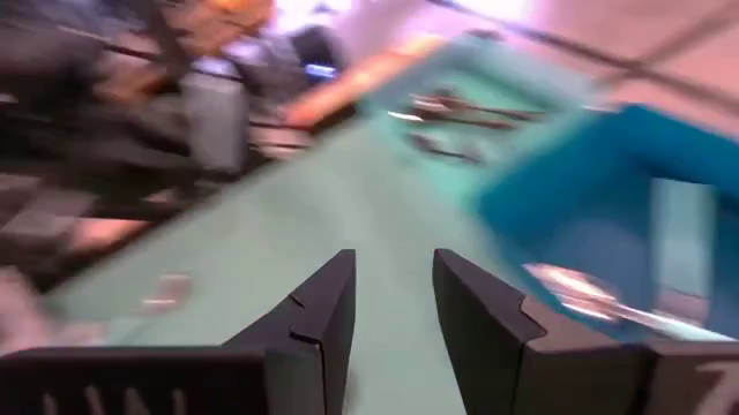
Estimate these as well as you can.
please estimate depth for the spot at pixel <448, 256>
About 3.9 inches
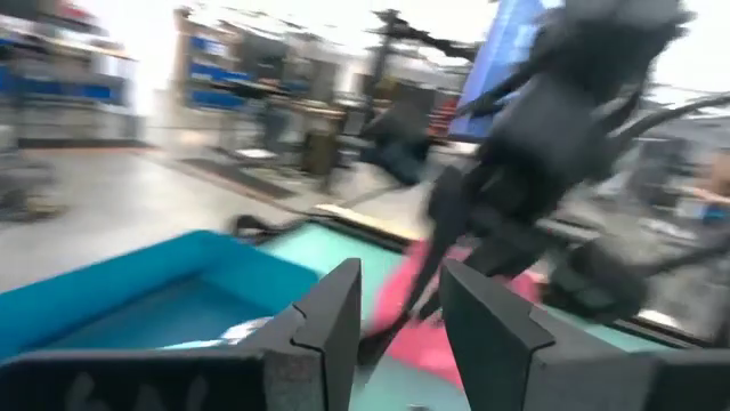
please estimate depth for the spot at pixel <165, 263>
About 17.2 inches
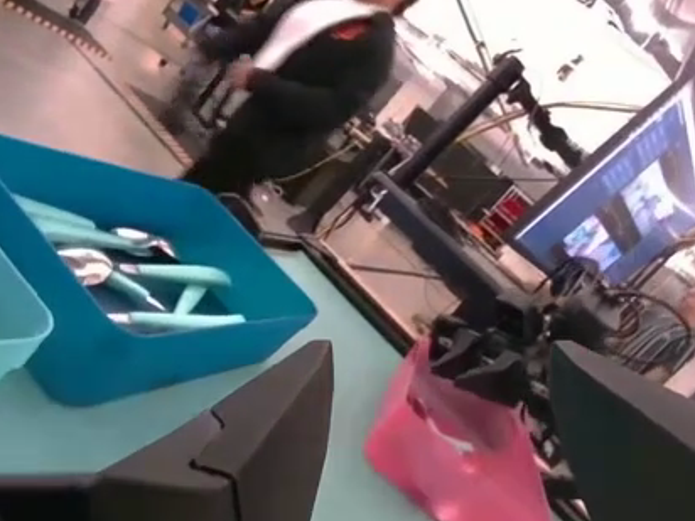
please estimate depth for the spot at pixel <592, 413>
About 3.3 inches
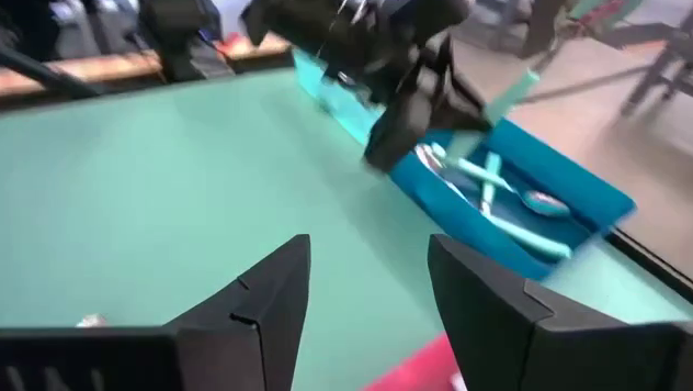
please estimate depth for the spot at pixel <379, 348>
About 12.9 inches
